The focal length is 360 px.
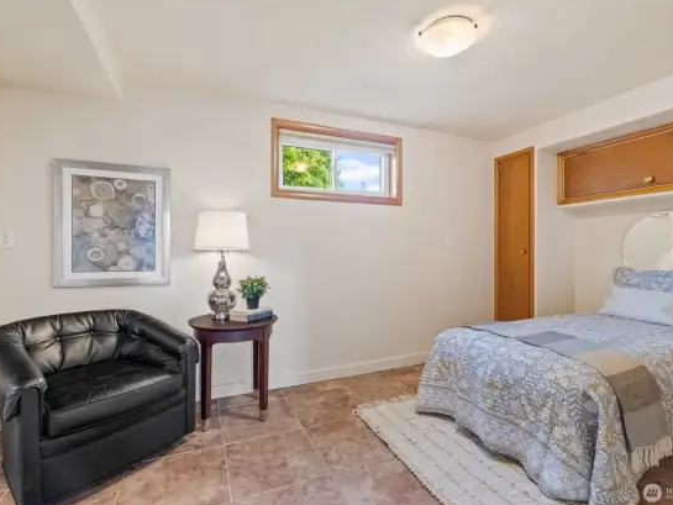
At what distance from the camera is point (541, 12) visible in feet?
6.01

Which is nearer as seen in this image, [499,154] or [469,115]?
[469,115]

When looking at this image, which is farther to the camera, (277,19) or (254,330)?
(254,330)

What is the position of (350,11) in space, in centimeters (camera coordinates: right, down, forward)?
(7, -124, 184)

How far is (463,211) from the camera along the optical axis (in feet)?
12.5

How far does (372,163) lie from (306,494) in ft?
9.01

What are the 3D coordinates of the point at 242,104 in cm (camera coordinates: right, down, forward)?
(-75, -119, 288)

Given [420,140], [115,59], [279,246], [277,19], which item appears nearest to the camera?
[277,19]

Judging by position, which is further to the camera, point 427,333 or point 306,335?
point 427,333

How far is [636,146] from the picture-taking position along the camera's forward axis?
2.93 m

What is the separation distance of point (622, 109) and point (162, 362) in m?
3.75

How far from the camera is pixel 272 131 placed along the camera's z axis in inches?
117

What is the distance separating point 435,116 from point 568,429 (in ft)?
8.59

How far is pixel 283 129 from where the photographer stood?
3038 millimetres

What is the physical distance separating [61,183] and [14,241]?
18.4 inches

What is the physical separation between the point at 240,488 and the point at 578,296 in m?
3.63

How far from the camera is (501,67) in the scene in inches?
92.7

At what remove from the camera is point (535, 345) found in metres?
2.02

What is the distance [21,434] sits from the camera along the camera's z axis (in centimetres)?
150

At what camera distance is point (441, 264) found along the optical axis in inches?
146

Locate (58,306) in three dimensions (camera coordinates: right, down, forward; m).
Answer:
(-1.86, 0.36, 2.42)

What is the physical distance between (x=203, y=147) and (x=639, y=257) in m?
3.81

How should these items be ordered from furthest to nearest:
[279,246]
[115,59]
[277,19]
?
[279,246] → [115,59] → [277,19]
